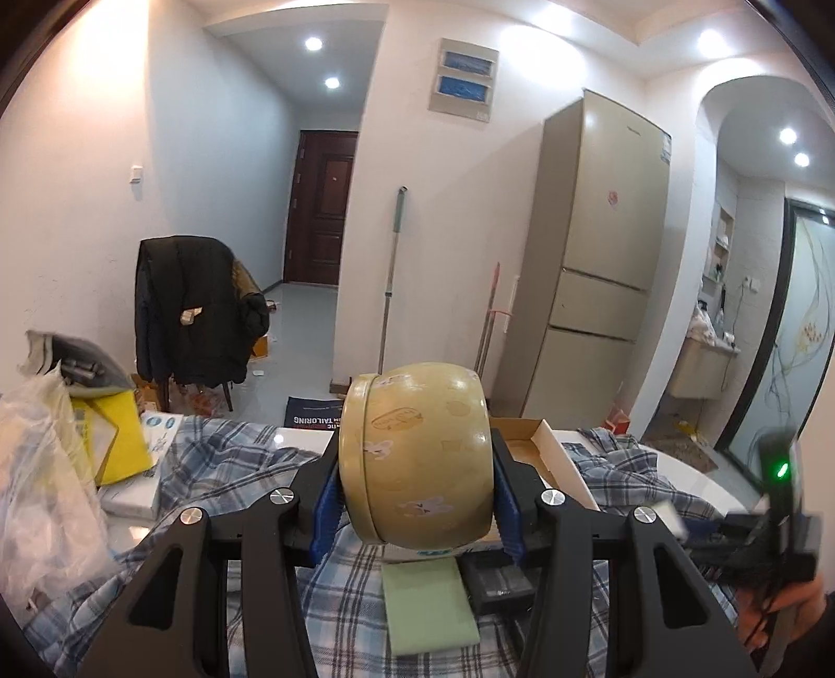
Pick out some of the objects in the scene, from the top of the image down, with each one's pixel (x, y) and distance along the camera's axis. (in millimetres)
brown wooden door: [322, 176], 3544 mm
beige refrigerator: [592, 251], 1123 mm
mop: [490, 313], 1474 mm
black jacket: [193, 325], 1084 mm
cardboard box: [260, 349], 2053 mm
cardboard box: [147, 397], 1201 mm
clear plastic bag: [191, 399], 1434 mm
cardboard box: [532, 442], 438 mm
white box: [391, 553], 244 mm
green notepad: [428, 609], 202 mm

